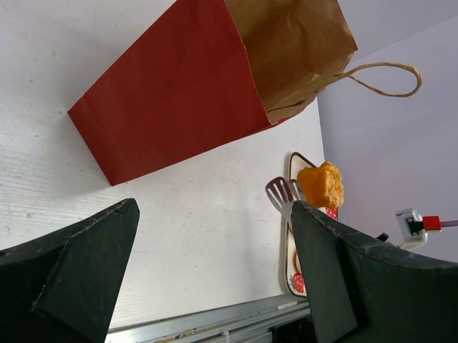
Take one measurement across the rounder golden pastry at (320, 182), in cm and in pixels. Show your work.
Real size ≈ 10.3 cm
Edge pixels: (316, 168), (328, 206)
Size in the image = √((328 - 316)² + (206 - 168)²) = 40 px
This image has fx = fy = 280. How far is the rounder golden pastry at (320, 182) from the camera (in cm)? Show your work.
Distance from the camera = focal length · real size / size in the image = 280 · 10.3 / 40 = 72.1 cm
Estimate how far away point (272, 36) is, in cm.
47.3
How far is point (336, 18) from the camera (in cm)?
41.3
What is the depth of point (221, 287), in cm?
48.9
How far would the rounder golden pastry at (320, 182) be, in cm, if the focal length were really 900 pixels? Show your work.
Distance from the camera = focal length · real size / size in the image = 900 · 10.3 / 40 = 231.8 cm
